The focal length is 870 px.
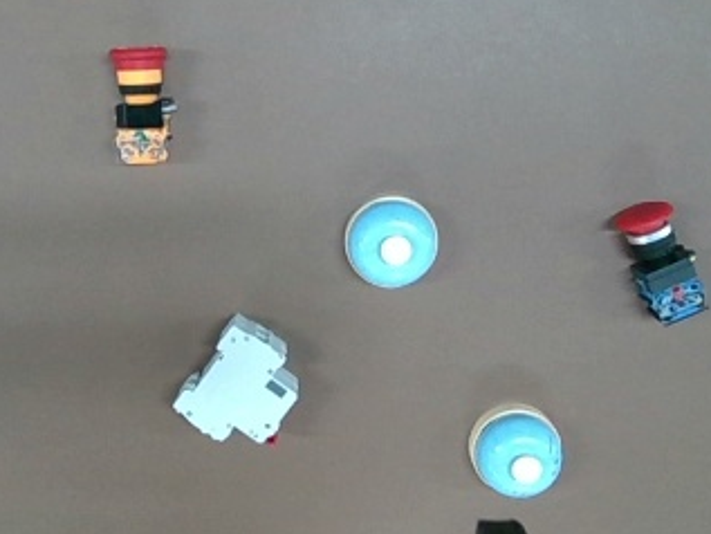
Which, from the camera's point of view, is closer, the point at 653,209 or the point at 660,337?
the point at 653,209

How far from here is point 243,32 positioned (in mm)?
580

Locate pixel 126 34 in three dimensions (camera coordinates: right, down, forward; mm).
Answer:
(-157, -159, 576)

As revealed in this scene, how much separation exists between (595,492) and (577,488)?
1.4 centimetres

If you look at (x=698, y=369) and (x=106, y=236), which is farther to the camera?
(x=698, y=369)

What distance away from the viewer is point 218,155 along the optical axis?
1.959ft

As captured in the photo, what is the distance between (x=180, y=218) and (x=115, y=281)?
66 millimetres

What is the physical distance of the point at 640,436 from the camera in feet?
2.149

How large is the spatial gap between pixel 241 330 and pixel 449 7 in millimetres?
260

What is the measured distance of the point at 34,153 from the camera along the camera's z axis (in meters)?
0.590

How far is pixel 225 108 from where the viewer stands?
0.591m

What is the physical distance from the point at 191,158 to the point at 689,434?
0.410 m

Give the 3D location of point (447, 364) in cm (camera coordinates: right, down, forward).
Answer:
(6.5, 6.9, 63.7)

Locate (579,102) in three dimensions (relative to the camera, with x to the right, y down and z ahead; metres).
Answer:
(0.151, -0.113, 0.601)

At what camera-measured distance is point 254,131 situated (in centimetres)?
59.5

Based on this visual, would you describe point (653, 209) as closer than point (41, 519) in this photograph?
Yes

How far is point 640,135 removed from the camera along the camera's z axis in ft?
1.993

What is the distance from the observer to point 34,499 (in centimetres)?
64.5

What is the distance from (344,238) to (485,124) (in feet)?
0.410

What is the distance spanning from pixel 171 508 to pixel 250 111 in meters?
0.302

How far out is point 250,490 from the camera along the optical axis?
65.1 cm
